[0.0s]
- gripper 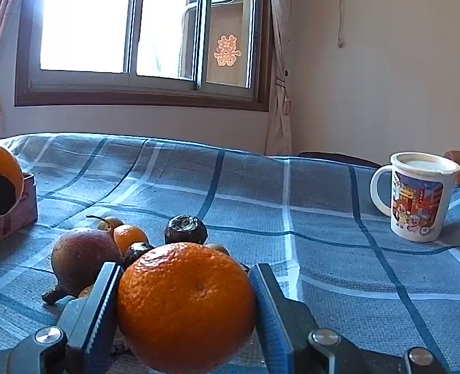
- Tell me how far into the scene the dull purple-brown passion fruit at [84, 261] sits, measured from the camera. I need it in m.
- About 0.19 meters
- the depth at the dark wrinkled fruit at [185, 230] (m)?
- About 0.30 meters
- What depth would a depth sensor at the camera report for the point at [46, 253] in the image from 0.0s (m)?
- About 0.25 meters
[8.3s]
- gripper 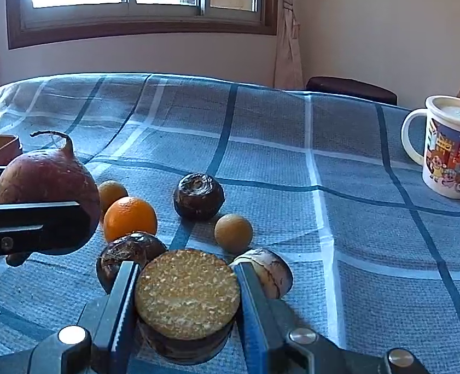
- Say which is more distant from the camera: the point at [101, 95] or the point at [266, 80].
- The point at [266, 80]
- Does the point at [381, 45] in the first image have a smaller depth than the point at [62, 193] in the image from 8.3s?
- No
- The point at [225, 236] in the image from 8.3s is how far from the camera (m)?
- About 0.22 meters
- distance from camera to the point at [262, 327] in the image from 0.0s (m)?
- About 0.10 meters
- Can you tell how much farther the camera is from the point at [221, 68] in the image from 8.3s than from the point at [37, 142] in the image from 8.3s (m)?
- About 1.60 meters
